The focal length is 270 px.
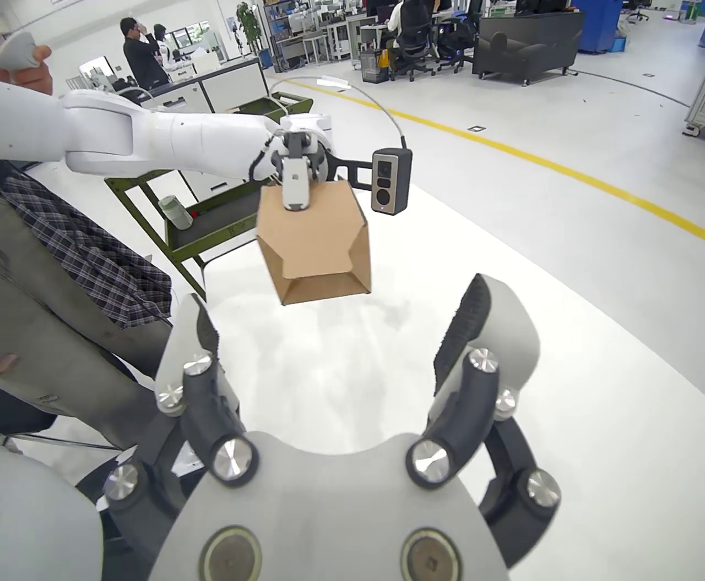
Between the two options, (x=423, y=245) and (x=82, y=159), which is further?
(x=423, y=245)

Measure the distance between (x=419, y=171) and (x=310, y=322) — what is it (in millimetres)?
1838

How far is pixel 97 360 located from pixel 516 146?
2612 mm

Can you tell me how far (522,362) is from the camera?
0.073m

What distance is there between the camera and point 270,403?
0.409m

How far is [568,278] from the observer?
1.103 metres

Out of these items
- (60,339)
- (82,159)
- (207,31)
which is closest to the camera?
(82,159)

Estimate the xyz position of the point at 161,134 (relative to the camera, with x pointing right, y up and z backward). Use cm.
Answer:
(-23.2, 18.9, -33.2)

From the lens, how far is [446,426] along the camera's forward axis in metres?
0.062

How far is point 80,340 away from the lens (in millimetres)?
544

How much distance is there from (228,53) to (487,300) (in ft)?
20.176

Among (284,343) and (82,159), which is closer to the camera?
(82,159)

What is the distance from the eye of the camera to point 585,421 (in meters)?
0.296

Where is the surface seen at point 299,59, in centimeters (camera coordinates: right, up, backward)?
(-70.3, 383.4, -439.7)

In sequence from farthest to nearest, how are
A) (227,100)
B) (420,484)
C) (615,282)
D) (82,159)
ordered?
(227,100) > (615,282) > (82,159) > (420,484)

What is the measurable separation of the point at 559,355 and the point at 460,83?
400.8 cm

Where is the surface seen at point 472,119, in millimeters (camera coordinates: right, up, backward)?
(1244, 1523, -2388)

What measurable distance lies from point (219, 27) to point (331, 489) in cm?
624.9

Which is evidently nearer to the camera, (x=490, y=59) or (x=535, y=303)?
(x=535, y=303)

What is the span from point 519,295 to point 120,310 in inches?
33.53

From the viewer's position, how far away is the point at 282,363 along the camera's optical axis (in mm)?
451

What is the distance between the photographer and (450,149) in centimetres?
208.6

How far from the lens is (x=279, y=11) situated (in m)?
4.022
